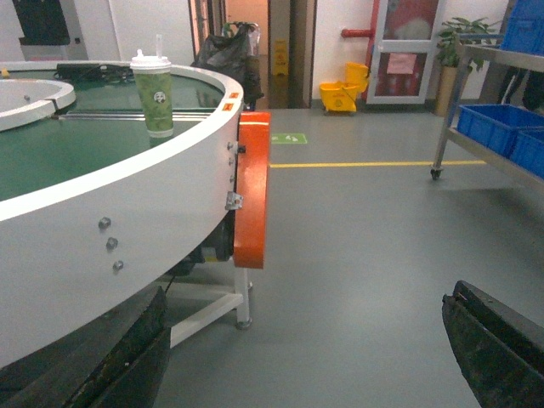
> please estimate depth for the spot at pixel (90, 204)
Approximately 0.53 m.
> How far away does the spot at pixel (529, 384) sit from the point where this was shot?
Roughly 0.07 m from the viewpoint.
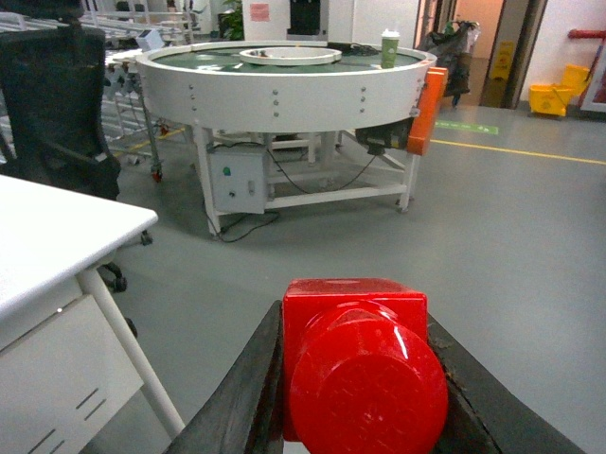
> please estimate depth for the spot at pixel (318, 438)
Approximately 0.06 m.
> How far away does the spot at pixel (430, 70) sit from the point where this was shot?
Roughly 1.89 m from the viewpoint.
